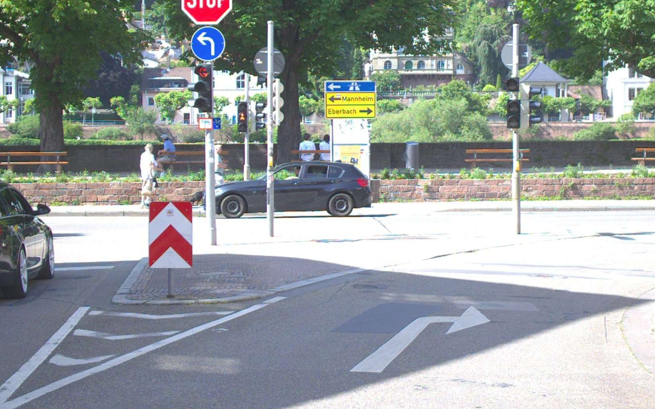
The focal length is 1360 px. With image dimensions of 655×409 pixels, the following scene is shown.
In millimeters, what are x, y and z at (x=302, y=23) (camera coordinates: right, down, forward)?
(-848, -6020, 45313)

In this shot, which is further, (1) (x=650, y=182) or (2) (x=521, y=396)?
(1) (x=650, y=182)

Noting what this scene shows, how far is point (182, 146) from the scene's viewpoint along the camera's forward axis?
136ft

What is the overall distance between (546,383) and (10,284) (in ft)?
26.7

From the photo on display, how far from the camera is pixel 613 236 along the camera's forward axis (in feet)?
85.8

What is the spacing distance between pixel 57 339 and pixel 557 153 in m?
39.1

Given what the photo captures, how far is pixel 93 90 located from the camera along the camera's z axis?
45.0 meters

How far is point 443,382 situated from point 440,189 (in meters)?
29.8

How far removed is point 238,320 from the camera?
45.3ft

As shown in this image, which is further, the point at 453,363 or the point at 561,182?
the point at 561,182

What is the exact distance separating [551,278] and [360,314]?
17.2 ft

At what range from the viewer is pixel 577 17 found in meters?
46.5

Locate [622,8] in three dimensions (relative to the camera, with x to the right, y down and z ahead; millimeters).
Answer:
(9822, -6478, 45016)

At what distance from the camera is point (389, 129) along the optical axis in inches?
1554

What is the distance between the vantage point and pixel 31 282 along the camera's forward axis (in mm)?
16398

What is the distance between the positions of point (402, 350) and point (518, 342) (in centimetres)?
128

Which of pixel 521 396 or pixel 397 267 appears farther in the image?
pixel 397 267

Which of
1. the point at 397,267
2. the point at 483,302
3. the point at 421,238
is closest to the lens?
the point at 483,302

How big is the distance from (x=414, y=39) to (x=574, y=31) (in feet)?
33.8

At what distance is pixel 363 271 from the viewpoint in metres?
19.2

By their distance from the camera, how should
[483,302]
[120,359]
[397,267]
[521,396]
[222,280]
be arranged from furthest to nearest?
[397,267], [222,280], [483,302], [120,359], [521,396]

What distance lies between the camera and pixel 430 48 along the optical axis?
4306 cm

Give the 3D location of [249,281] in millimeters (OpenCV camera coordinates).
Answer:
(-998, 980, 17318)
